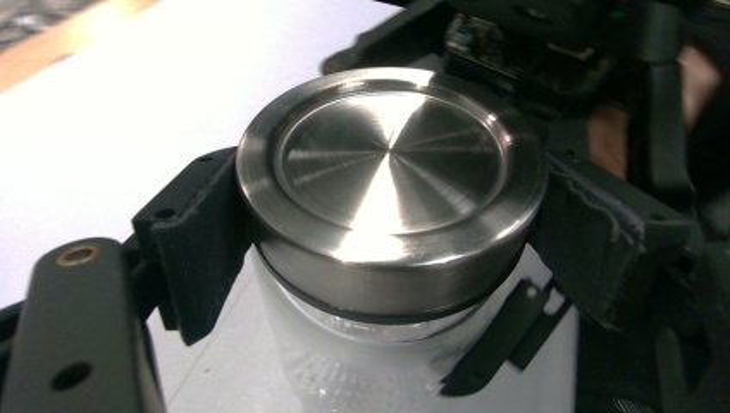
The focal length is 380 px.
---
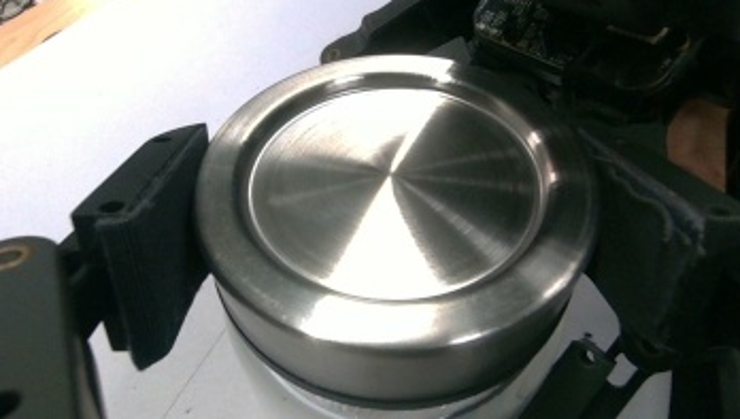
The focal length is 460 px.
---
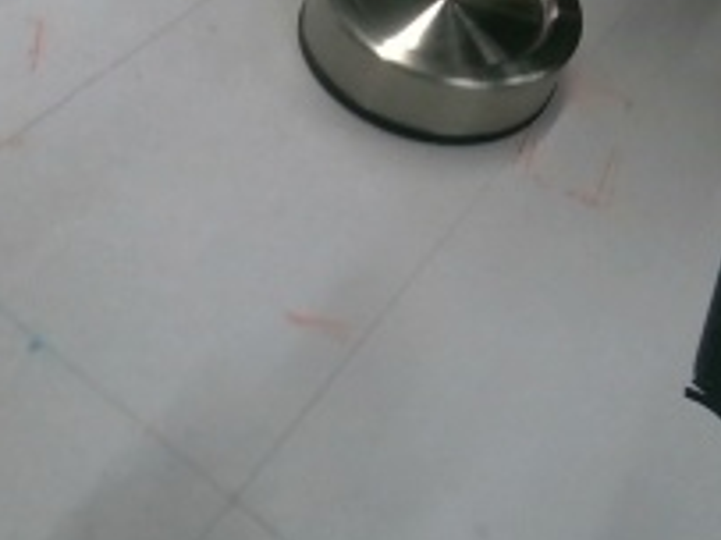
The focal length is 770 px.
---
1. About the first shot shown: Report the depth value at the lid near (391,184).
9.0cm
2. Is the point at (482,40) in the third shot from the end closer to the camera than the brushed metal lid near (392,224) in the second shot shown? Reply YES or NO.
NO
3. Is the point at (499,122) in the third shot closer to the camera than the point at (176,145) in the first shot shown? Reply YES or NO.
YES
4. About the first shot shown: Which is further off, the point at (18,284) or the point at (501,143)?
The point at (18,284)
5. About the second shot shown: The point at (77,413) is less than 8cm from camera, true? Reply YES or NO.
YES
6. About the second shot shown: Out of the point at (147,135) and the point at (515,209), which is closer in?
The point at (515,209)
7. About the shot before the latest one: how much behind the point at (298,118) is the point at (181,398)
11.7cm
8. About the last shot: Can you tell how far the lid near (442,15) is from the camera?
20.4cm
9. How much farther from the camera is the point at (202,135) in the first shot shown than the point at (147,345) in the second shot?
24.1cm
